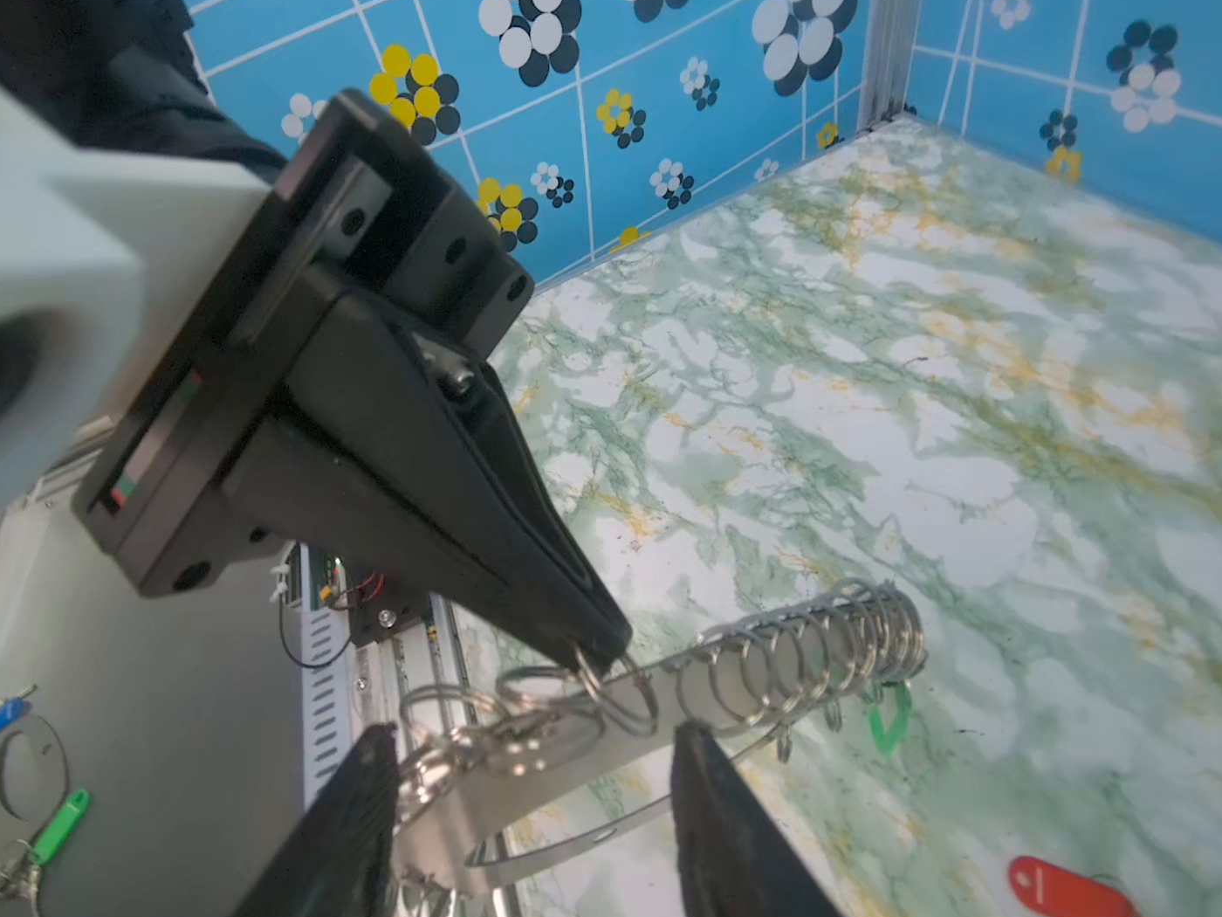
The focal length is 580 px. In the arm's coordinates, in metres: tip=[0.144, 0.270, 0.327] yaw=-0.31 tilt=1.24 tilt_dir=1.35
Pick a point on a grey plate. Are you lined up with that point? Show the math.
Grey plate: pixel (561, 773)
Going straight down, the gripper lands at: (557, 789)
Error right in the image ≈ 0.000 m
Error up in the image ≈ 0.002 m
Image right, in the arm's axes = (cos(yaw), sin(yaw)) = (cos(-0.31), sin(-0.31)) = (0.952, -0.305)
Image up, in the arm's axes = (-sin(yaw), cos(yaw)) = (0.305, 0.952)
Move = error right × image right + error up × image up = 0.000 × (0.952, -0.305) + 0.002 × (0.305, 0.952) = (0.001, 0.002) m
Target = tip + move = (0.144, 0.270) + (0.001, 0.002) = (0.145, 0.272) m
Distance to move = √(0.001² + 0.002²) = 0.002 m
Lined up (within 0.02 m)? 0.002 < 0.02, so yes
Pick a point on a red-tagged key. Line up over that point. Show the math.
Red-tagged key: pixel (1074, 899)
Going straight down, the gripper lands at: (557, 789)
Error right in the image ≈ 0.187 m
Error up in the image ≈ 0.005 m (measured parallel to the ground, though from here the point appears below the landing spot)
Image right, in the arm's axes = (cos(yaw), sin(yaw)) = (cos(-0.31), sin(-0.31)) = (0.952, -0.305)
Image up, in the arm's axes = (-sin(yaw), cos(yaw)) = (0.305, 0.952)
Move = error right × image right + error up × image up = 0.187 × (0.952, -0.305) + 0.005 × (0.305, 0.952) = (0.180, -0.052) m
Target = tip + move = (0.144, 0.270) + (0.180, -0.052) = (0.324, 0.218) m
Distance to move = √(0.180² + (-0.052)²) = 0.187 m
Lined up before moving (within 0.02 m)? 0.187 ≥ 0.02, so no
